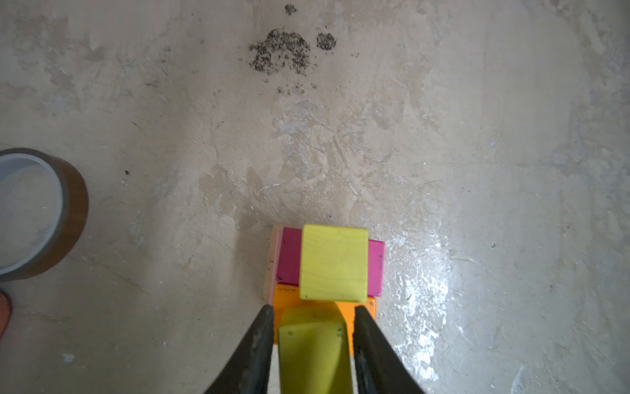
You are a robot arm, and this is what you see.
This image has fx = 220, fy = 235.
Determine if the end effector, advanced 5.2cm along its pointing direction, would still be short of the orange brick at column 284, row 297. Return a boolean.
false
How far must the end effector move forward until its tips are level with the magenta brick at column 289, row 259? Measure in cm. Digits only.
3.6
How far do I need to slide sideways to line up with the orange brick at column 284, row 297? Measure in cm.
1.5 to the left
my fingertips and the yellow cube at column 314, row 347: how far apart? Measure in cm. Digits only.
1.2
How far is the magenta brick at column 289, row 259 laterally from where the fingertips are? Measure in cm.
1.2 to the left
